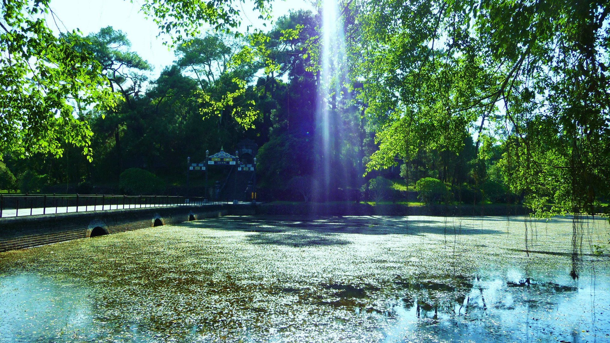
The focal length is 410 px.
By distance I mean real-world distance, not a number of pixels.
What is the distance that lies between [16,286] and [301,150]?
85.7ft

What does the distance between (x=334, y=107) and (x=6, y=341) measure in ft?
116

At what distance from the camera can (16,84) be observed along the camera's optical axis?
749 centimetres

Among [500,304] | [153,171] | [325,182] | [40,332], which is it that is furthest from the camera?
[153,171]

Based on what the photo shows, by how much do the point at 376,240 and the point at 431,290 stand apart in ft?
21.6

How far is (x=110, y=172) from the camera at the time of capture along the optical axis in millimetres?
38750

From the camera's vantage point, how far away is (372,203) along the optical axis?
2970 cm

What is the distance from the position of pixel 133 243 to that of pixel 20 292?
577 cm

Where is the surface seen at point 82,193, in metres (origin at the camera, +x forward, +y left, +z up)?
(34.47, 18.76, -1.86)

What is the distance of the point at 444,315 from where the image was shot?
5.04m

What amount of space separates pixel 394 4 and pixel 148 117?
117ft

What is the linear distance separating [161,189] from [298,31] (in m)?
27.7

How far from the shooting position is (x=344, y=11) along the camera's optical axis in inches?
277

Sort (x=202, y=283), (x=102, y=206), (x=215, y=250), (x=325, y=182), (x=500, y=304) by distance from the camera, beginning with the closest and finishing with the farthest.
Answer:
(x=500, y=304) → (x=202, y=283) → (x=215, y=250) → (x=102, y=206) → (x=325, y=182)

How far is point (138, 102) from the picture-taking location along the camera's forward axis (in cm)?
3756

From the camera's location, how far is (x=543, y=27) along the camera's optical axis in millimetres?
4270

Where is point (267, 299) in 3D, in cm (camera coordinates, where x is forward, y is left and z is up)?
(573, 53, -179)

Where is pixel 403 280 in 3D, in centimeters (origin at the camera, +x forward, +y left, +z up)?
(697, -167, -187)

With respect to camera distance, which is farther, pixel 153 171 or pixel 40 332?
pixel 153 171

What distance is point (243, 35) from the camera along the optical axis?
769 cm

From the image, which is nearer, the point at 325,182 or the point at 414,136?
the point at 414,136

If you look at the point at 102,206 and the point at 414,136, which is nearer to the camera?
the point at 414,136

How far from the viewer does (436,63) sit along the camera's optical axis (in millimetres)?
6781
